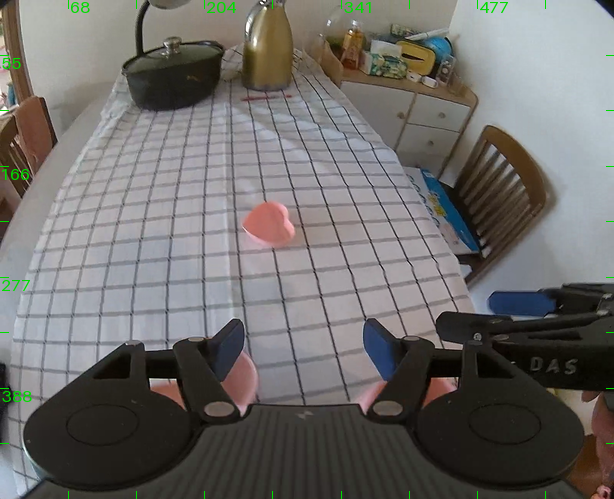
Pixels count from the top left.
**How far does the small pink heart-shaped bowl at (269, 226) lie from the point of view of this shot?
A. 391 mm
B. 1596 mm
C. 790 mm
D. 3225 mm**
A

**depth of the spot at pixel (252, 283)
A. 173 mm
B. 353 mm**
B

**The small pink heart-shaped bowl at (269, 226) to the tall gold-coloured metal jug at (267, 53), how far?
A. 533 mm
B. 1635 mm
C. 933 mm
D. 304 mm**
A

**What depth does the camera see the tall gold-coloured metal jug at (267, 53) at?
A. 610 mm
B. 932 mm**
A

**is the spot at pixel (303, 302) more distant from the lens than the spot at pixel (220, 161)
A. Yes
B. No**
B

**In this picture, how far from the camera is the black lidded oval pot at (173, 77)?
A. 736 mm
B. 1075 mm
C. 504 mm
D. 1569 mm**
C

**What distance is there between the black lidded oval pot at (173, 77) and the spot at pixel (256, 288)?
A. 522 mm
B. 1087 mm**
A

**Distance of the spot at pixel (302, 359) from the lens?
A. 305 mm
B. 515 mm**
A

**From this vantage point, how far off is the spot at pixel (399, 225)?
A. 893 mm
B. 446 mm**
B

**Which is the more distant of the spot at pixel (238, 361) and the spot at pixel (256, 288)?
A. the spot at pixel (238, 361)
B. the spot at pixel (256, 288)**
B

